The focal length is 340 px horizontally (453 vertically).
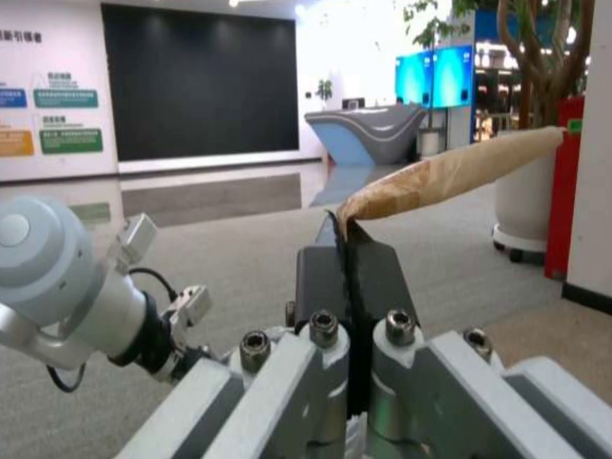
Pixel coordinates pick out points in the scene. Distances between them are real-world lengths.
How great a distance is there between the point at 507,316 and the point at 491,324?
0.352 ft

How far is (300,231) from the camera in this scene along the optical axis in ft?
8.11

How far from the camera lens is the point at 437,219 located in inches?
101.43

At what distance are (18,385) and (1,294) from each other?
1019mm

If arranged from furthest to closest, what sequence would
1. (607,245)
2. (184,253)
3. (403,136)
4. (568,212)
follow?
(403,136) → (184,253) → (568,212) → (607,245)

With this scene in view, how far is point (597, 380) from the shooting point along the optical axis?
87.8 centimetres

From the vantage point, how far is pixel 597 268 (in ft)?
3.97

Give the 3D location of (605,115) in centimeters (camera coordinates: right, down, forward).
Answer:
(103.9, -29.7, 118.0)

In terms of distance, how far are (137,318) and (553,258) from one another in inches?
67.09

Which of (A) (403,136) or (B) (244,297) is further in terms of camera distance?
(A) (403,136)

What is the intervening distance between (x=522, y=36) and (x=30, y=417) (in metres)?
2.22

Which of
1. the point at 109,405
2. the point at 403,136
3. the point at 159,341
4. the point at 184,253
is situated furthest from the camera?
the point at 403,136

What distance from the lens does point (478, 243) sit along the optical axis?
1.99 m

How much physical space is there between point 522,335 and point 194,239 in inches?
77.30

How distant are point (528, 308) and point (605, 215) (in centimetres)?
34.8

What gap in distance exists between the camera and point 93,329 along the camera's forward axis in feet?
1.10

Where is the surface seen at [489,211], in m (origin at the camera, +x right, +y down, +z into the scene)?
(1.465, -0.107, 2.724)

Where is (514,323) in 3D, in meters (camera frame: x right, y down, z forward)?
(0.716, 0.241, 1.160)

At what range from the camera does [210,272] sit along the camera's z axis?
177.1 cm

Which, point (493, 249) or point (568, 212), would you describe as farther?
point (493, 249)

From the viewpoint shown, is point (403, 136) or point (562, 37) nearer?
point (562, 37)

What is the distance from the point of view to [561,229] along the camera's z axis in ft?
4.77

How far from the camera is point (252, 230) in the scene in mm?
2514
